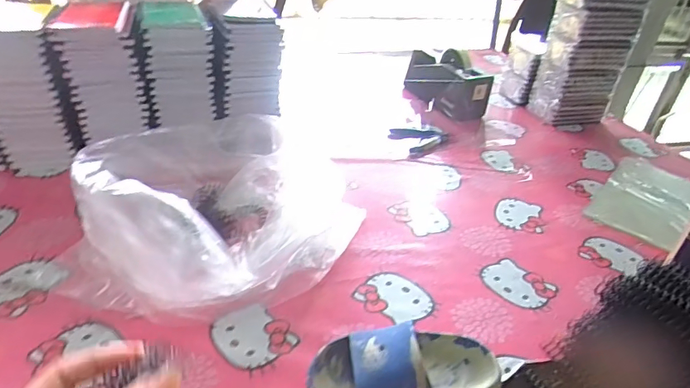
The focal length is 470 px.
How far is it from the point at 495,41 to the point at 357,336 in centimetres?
194.2

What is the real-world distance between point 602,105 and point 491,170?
391mm

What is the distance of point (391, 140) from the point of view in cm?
86.4

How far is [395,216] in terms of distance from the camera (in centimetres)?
66.4

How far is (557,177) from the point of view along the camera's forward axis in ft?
2.61

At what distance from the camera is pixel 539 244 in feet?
2.10

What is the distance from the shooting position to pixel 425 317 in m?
0.51

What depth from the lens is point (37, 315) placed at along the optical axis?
471 millimetres

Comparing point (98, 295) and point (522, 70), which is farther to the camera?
point (522, 70)

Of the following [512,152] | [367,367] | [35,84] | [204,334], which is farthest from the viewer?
[512,152]

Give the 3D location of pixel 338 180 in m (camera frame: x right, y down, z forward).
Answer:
(-0.009, -0.021, 0.704)

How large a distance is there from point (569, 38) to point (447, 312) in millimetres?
660

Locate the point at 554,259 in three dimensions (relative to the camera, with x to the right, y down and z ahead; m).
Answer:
(0.275, 0.086, 0.611)

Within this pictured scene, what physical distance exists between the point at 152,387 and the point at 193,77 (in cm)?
54.1

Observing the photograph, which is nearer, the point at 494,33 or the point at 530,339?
the point at 530,339

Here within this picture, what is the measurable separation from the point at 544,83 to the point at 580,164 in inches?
9.20

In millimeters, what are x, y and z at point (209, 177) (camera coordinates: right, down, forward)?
(-188, -22, 645)

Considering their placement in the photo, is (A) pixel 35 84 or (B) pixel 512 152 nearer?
(A) pixel 35 84

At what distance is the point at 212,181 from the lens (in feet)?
2.13

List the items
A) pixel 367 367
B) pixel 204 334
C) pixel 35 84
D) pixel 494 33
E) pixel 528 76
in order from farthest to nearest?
pixel 494 33, pixel 528 76, pixel 35 84, pixel 204 334, pixel 367 367

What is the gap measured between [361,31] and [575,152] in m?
1.02

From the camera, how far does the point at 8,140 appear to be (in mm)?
656

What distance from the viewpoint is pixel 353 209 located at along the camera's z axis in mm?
660
